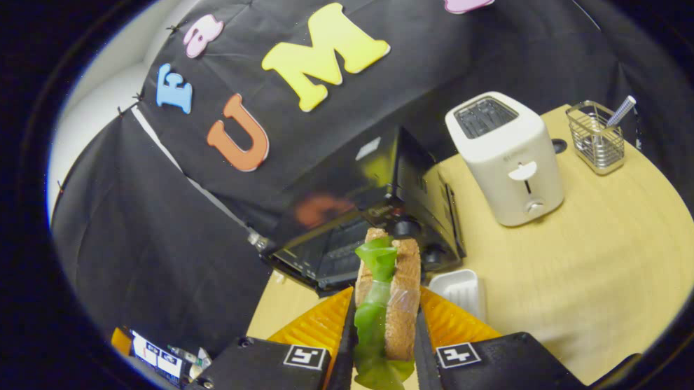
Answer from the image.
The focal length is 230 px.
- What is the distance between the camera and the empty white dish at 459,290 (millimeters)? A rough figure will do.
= 272
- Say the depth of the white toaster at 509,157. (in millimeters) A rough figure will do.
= 215
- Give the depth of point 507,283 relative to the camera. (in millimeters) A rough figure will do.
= 233
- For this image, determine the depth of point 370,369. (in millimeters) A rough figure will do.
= 81
